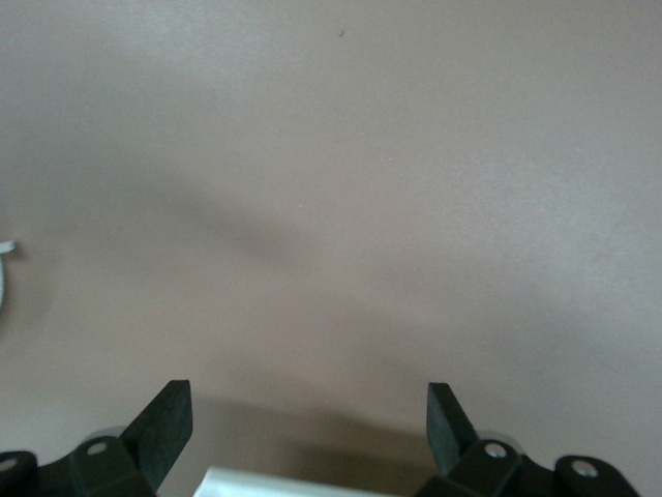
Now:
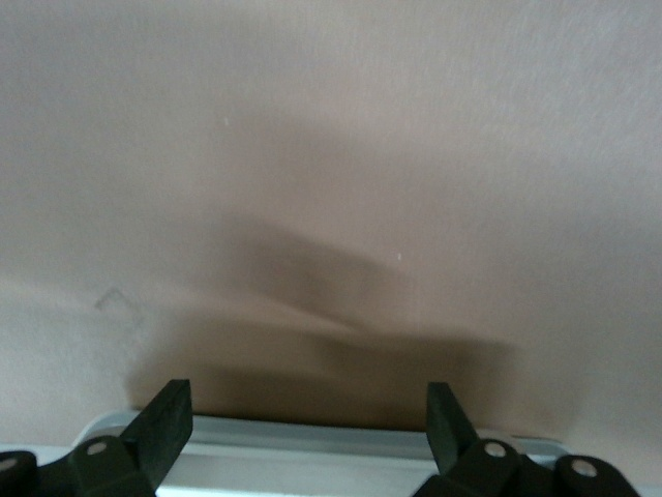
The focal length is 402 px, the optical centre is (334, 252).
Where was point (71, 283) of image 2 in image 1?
[211, 467]
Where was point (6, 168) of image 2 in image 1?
[201, 407]
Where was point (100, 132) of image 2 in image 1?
[260, 399]
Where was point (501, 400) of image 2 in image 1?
out of view
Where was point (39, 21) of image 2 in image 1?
[249, 353]
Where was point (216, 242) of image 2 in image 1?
[305, 457]
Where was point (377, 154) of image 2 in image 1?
[397, 429]
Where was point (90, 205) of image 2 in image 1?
[240, 430]
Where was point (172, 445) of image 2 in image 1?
on the gripper
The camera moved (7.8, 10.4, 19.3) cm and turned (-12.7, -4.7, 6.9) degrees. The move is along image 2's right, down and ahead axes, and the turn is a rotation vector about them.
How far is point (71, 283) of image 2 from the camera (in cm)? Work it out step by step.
Same point in image 1: (211, 467)
Lens distortion: small
Corrected for the turn = (211, 467) rotated by (12.7, 4.7, -6.9) degrees = (274, 370)
Disparity in x = 274 - 71 = 203 px
Pixels from centre = 274 - 334 = -60 px
Depth = (focal length * move right - pixels from centre * move ahead) / disparity = (402 * 7.8 - (-60) * 19.3) / 203 = (3135.6 - (-1158)) / 203 = 4293.6 / 203 = 21.2 cm
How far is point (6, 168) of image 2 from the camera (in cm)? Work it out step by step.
Same point in image 1: (201, 407)
Lens distortion: small
Corrected for the turn = (201, 407) rotated by (12.7, 4.7, -6.9) degrees = (256, 321)
Disparity in x = 256 - 6 = 250 px
Pixels from centre = 256 - 334 = -78 px
Depth = (focal length * move right - pixels from centre * move ahead) / disparity = (402 * 7.8 - (-78) * 19.3) / 250 = (3135.6 - (-1505.4)) / 250 = 4641 / 250 = 18.6 cm
